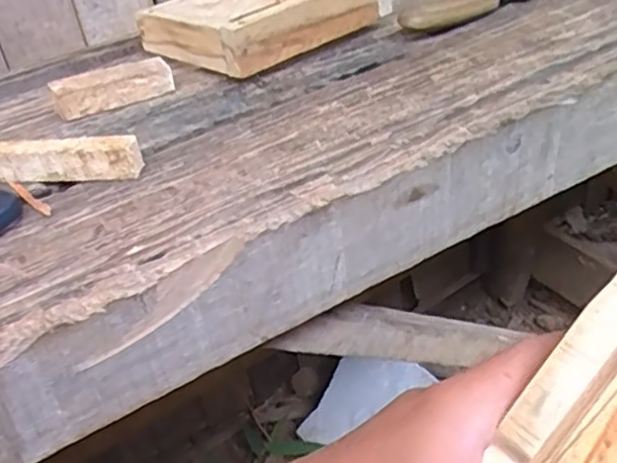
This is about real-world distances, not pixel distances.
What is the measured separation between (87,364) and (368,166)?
17.9 centimetres

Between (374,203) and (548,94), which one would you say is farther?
(548,94)

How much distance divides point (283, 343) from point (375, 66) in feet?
0.660

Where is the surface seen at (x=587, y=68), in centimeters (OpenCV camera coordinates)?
(17.4, -10.1, 40.7)

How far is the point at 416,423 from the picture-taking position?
22.2 cm

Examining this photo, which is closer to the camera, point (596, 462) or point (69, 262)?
point (596, 462)

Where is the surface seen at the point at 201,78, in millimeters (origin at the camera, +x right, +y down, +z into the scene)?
(-81, -115, 478)

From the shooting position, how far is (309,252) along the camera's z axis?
13.70 inches

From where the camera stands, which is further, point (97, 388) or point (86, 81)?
point (86, 81)

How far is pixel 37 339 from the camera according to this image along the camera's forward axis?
284 mm

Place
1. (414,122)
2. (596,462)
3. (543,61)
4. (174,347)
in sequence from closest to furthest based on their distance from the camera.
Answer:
(596,462) < (174,347) < (414,122) < (543,61)

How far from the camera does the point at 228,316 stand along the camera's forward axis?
1.115ft

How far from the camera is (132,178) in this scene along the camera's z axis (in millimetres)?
364

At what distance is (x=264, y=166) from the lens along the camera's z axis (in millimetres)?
358

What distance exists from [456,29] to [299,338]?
260mm

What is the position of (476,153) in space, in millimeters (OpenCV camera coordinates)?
(98, -45, 380)

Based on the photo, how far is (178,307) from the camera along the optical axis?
31.9 cm

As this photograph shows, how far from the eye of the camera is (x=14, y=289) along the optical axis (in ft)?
0.989

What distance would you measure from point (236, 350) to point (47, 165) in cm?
15.4

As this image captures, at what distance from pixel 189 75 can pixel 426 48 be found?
0.179m

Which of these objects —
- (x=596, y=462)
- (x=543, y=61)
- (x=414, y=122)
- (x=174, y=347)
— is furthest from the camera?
(x=543, y=61)

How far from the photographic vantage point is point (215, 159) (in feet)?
1.210

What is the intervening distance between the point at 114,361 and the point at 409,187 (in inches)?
7.28
